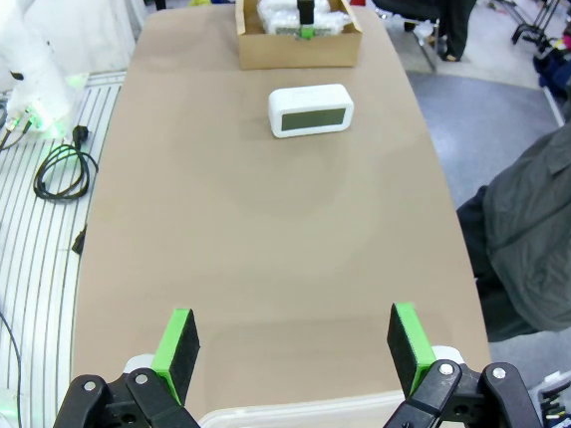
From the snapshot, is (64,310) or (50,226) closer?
(64,310)

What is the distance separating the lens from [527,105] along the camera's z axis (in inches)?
82.56

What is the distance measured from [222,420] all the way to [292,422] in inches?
4.33

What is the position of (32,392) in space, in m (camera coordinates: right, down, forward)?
(-0.465, 0.329, 0.492)

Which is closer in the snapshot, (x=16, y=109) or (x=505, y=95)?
(x=16, y=109)

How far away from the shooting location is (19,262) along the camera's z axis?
2.000 feet

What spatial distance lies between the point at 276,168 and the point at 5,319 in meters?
0.62

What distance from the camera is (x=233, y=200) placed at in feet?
1.80

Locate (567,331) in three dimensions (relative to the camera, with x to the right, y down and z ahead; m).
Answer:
(1.391, 0.585, 1.339)

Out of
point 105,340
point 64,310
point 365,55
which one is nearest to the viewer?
point 105,340

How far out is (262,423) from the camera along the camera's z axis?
0.37 m

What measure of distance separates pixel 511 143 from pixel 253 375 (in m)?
2.12

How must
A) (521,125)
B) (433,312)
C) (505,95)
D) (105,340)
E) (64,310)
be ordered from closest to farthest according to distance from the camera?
(105,340) < (433,312) < (64,310) < (521,125) < (505,95)

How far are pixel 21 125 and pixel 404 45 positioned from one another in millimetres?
2300

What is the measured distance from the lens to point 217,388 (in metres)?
0.42

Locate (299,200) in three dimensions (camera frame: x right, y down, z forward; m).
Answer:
(0.021, -0.021, 0.556)

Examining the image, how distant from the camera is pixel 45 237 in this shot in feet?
2.10

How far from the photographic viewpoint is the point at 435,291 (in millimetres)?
495

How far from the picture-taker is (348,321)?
471 mm

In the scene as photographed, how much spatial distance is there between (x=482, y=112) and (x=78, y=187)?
219.5 cm

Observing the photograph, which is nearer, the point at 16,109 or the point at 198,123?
the point at 198,123

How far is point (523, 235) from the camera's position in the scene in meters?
0.59

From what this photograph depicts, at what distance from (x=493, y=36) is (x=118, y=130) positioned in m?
3.11
